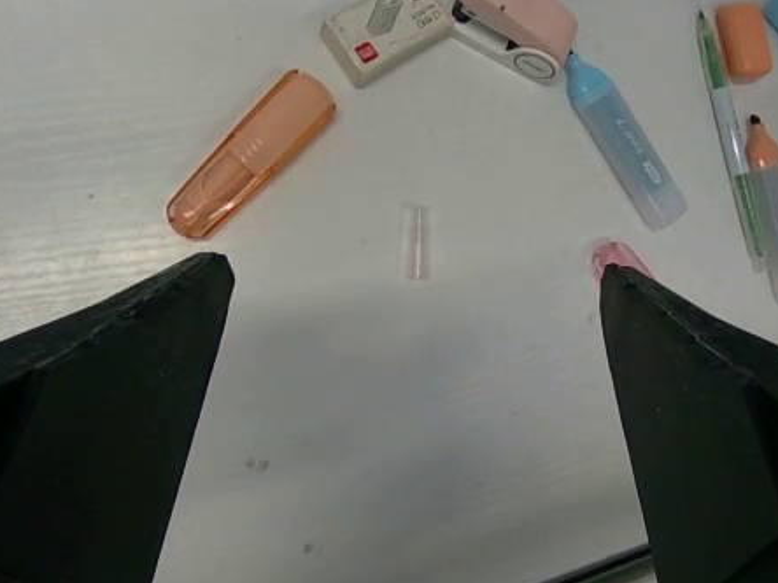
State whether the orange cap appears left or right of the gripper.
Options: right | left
left

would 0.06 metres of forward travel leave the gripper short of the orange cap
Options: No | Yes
Yes

